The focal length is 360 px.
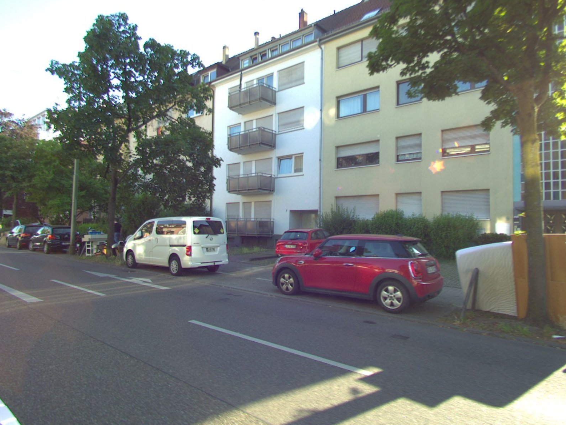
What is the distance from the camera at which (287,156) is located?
22365mm

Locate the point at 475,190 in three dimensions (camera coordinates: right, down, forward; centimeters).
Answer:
(832, -93, 1594)

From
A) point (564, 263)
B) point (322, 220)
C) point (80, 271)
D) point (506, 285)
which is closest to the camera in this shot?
point (564, 263)

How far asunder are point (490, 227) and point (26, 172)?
28266mm

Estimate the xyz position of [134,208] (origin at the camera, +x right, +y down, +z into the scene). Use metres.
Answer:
(-8.55, -0.23, 20.06)

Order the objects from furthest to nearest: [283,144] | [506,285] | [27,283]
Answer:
[283,144] → [27,283] → [506,285]

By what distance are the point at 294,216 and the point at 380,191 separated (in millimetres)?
6001

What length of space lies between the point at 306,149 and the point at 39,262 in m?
14.7

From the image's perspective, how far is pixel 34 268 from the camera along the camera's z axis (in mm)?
11938

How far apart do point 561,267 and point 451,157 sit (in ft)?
36.9

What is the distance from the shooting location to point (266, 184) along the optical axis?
73.0ft

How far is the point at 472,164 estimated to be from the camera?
15885 millimetres

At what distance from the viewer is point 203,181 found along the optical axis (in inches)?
515

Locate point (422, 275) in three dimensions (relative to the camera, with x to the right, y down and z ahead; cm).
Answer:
(254, 111, 669)

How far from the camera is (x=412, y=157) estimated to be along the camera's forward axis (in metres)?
17.8

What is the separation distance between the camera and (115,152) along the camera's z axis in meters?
13.6

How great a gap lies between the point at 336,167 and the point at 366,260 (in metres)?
13.4

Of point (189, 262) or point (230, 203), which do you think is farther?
point (230, 203)

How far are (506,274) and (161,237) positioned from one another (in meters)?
9.22

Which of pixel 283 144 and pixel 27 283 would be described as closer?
pixel 27 283

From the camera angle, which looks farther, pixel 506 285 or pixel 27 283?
pixel 27 283

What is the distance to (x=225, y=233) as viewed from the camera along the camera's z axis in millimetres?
11751

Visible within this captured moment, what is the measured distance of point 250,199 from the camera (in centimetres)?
2407
